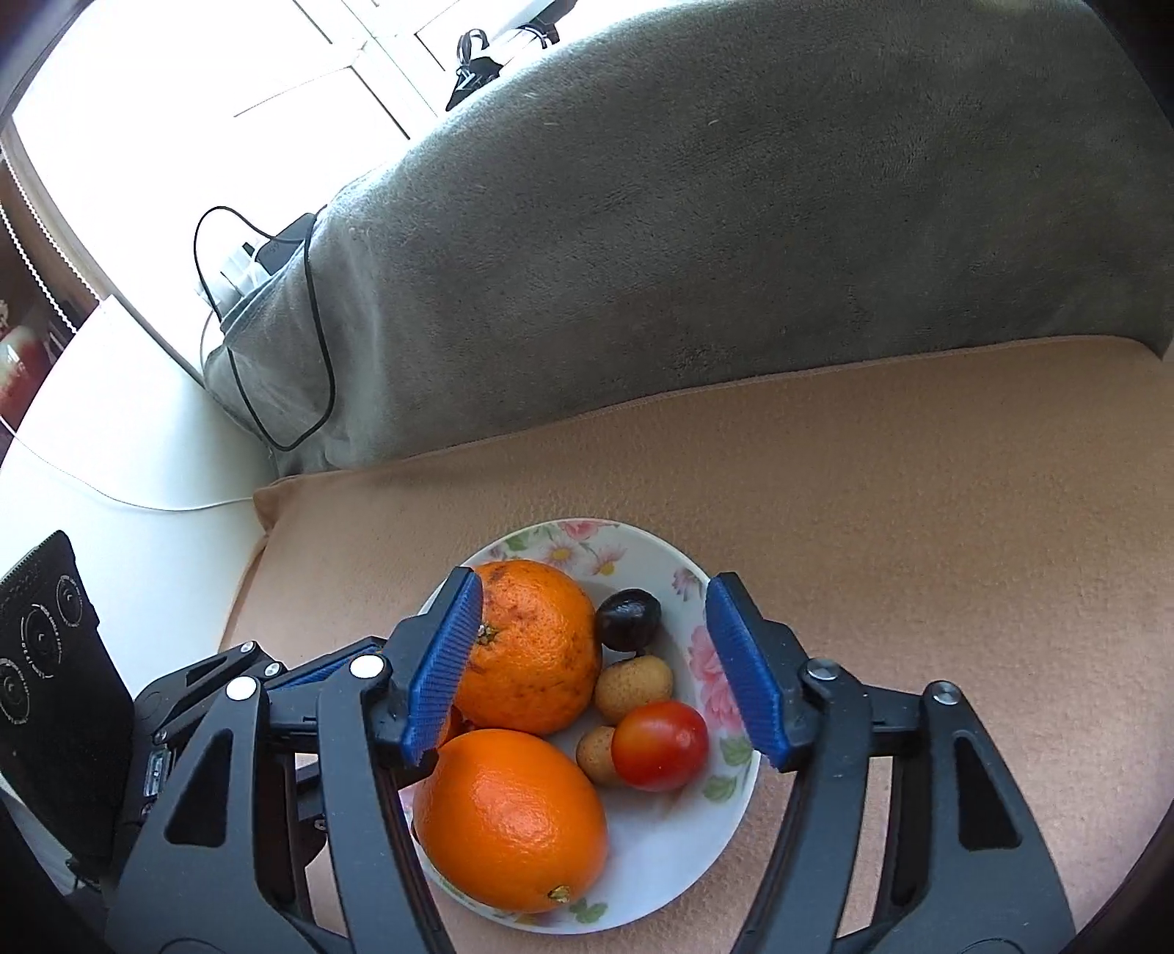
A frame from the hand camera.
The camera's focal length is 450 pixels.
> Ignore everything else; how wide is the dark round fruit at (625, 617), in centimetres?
2.3 centimetres
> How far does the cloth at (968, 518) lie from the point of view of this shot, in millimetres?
129 millimetres
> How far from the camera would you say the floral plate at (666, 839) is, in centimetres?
11.0 centimetres
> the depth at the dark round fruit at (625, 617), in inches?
6.1 inches
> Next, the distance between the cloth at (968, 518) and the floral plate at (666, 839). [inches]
6.3 inches
